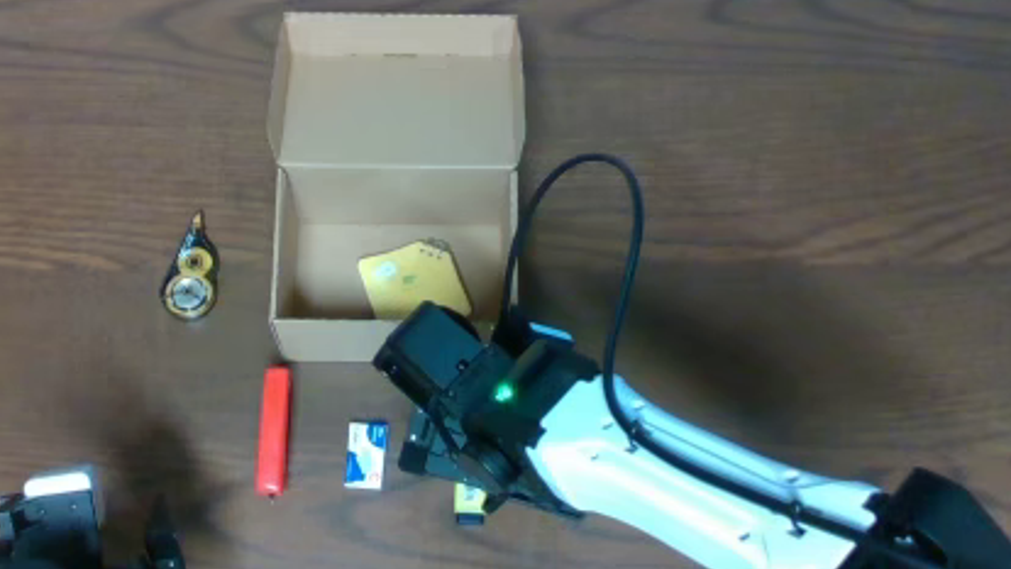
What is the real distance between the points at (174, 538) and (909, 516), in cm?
47.2
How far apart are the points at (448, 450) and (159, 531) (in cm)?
20.3
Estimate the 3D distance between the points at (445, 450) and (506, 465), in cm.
17.8
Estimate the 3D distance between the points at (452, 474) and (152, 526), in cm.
20.8
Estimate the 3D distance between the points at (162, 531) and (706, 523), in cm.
39.3
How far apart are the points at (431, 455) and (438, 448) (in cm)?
0.7
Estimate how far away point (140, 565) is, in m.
0.722
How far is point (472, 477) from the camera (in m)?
0.779
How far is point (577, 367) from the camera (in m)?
0.602
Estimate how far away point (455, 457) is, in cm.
78.1
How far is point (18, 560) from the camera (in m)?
0.637
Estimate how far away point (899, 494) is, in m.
0.454
